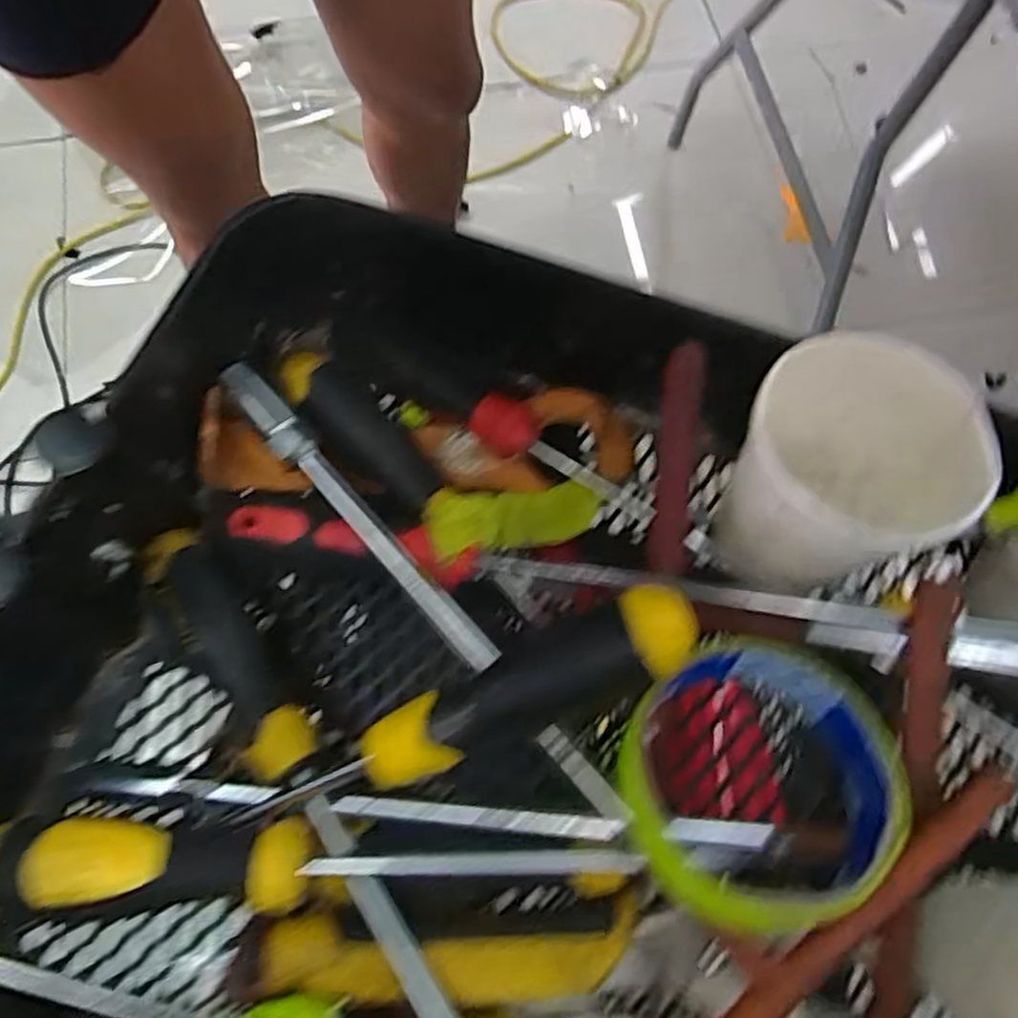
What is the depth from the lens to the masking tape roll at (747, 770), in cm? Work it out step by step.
Edges: (762, 641), (762, 938)
Real size across the line of sight ≈ 9.7 cm
Size in the image = 938 − 641 = 297 px
Focal length ≈ 720 px
Depth = focal length × real size / size in the image = 720 × 9.7 / 297 = 23.5 cm
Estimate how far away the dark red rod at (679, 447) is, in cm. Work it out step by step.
Edges: (687, 342), (664, 579)
Real size across the line of sight ≈ 8.7 cm
Size in the image = √((687 − 664)² + (579 − 342)²) = 238 px
Depth = focal length × real size / size in the image = 720 × 8.7 / 238 = 26.3 cm
